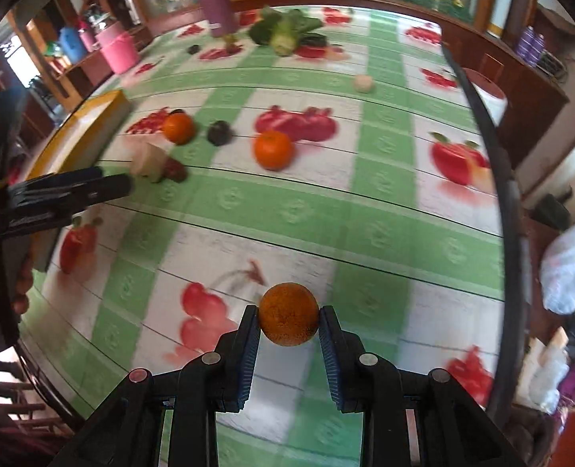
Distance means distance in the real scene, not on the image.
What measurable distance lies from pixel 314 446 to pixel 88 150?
1.323ft

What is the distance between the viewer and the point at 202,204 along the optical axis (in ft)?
0.67

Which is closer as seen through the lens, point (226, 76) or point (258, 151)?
point (258, 151)

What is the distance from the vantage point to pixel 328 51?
313 mm

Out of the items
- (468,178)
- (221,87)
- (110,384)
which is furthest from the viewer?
(221,87)

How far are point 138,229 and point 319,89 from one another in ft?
0.83

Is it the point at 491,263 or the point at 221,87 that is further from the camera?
the point at 221,87

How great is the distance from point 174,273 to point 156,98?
298 mm

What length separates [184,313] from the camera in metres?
0.16

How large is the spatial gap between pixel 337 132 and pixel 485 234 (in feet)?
0.56

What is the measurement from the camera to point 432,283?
0.516 feet

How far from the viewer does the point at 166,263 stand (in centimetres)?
18.2

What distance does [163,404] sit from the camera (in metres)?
0.06

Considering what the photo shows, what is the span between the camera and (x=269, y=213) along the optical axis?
19.3 centimetres

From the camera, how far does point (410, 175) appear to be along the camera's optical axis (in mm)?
198

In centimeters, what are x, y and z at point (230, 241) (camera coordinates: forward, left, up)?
(18.5, 4.4, -0.6)

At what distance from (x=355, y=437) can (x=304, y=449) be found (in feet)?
0.12

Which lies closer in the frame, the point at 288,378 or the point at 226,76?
the point at 288,378

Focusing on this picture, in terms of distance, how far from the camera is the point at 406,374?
0.07 meters

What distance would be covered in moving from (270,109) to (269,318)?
0.749ft

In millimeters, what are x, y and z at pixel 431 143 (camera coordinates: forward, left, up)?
(214, -151, 97)

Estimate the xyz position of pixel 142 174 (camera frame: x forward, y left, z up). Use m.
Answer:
(0.196, 0.135, 0.058)

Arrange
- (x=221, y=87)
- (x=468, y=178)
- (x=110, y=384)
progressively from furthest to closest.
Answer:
(x=221, y=87) > (x=468, y=178) > (x=110, y=384)
